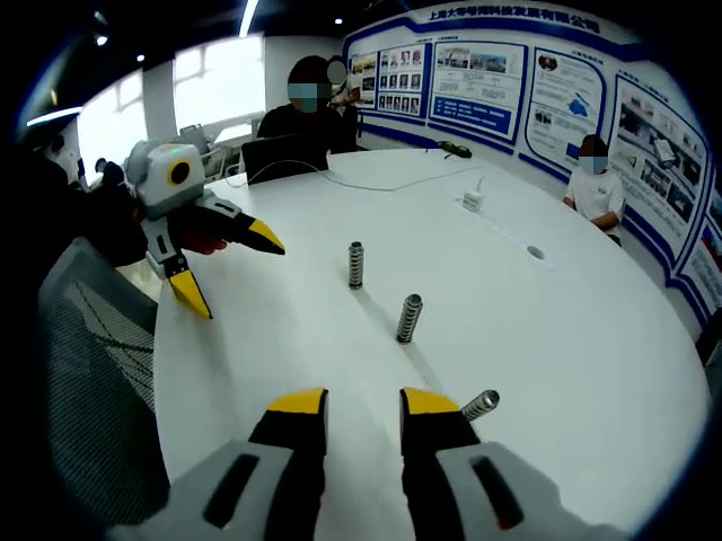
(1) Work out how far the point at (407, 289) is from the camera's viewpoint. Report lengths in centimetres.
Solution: Somewhere near 27.9 centimetres.
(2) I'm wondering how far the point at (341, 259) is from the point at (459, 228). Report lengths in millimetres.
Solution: 225 millimetres
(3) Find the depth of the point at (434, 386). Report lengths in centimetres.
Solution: Roughly 19.1 centimetres.
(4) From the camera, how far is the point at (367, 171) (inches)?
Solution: Close to 23.6 inches.
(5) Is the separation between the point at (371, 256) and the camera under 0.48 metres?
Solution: Yes
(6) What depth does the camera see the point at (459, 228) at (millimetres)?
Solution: Roughly 395 millimetres from the viewpoint.
